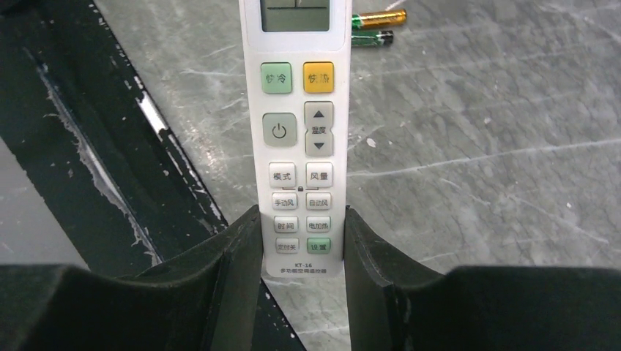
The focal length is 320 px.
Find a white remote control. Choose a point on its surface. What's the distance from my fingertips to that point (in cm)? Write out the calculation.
Where the fingertips would meet: pixel (303, 214), depth ≈ 14.9 cm
White remote control: pixel (296, 31), depth ≈ 9.9 cm
Forward = object depth - fingertip depth = 9.9 - 14.9 = -5.0 cm
Right of the fingertips ≈ -0.1 cm
Down from the fingertips ≈ -6.4 cm
Straight-line distance = sqrt(forward^2 + right^2 + down^2) = sqrt((-5.0)^2 + (-0.1)^2 + (-6.4)^2) = 8.1 cm
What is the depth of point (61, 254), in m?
0.26
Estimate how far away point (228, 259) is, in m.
0.08
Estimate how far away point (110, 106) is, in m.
0.25
